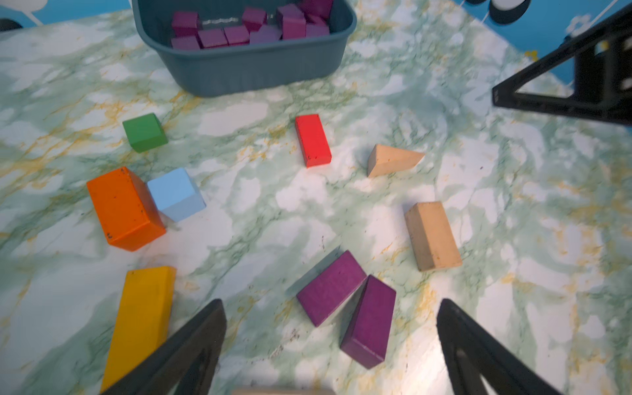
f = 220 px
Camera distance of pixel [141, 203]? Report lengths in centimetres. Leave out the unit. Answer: 18.1
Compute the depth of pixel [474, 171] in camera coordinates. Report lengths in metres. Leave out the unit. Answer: 0.292
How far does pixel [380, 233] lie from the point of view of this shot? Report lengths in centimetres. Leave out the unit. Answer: 23.5
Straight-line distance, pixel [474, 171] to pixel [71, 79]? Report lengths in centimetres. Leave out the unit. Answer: 49.9
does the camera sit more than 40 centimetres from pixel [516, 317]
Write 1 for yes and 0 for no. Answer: 0
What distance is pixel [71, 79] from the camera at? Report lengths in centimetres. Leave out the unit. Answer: 25.4
